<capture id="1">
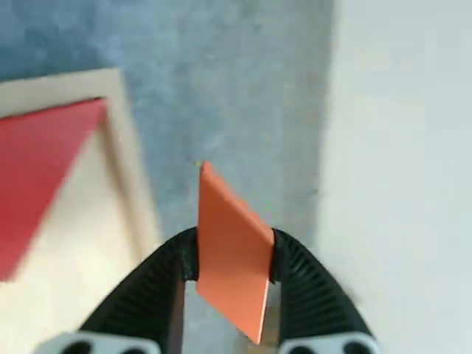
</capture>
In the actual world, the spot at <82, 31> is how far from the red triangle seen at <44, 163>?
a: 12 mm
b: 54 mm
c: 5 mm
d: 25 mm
b

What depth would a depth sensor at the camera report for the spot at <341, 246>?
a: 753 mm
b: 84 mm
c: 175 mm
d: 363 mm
d

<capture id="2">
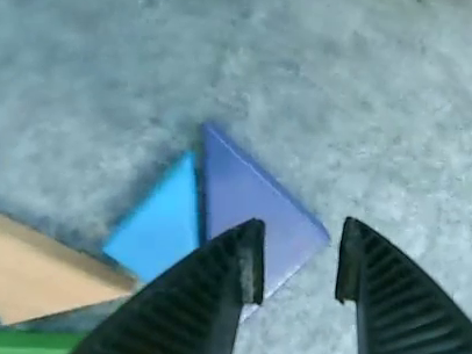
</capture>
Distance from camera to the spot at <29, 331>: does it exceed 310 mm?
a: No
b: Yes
a

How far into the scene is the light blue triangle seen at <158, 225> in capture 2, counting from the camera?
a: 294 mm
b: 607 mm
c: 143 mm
c

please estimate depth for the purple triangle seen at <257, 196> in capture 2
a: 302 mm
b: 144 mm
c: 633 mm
b

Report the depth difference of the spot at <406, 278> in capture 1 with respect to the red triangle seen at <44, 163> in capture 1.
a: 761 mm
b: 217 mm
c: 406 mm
b

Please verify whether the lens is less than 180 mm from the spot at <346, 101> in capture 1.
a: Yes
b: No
b

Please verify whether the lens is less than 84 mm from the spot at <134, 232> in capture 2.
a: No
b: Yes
a

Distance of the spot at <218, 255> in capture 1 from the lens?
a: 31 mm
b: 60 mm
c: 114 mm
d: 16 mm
c

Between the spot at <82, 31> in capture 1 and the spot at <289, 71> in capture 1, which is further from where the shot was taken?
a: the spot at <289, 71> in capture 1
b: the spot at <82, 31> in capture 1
a

